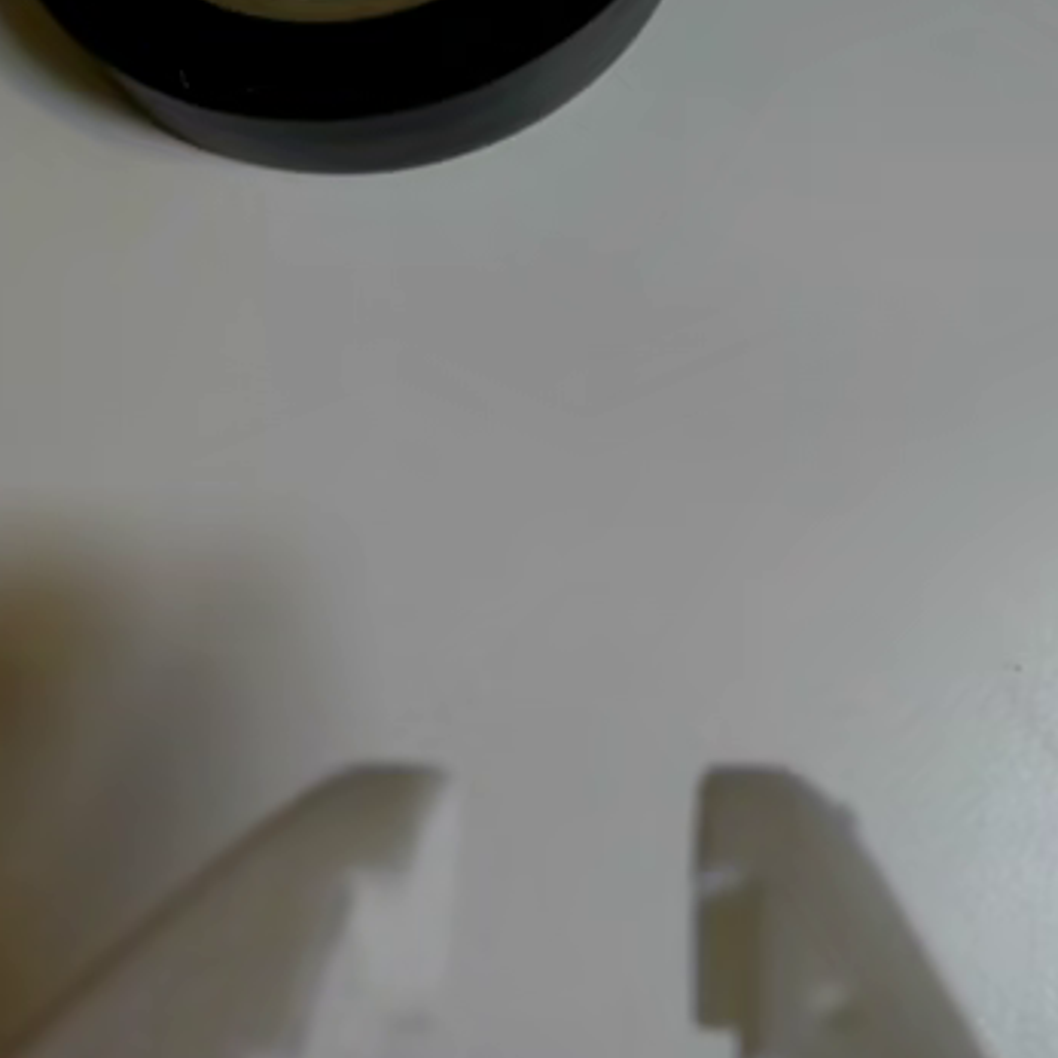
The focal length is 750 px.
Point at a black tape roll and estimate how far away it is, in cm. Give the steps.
Location: (355, 35)
Endpoints: (68, 35), (635, 35)
Size in pixels = 635 - 68 = 567 px
True size ≈ 11.4 cm
Depth = focal length · true size / size in pixels = 750 · 11.4 / 567 = 15.1 cm
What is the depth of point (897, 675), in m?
0.147
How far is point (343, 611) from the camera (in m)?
0.150
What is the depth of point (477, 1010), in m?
0.143
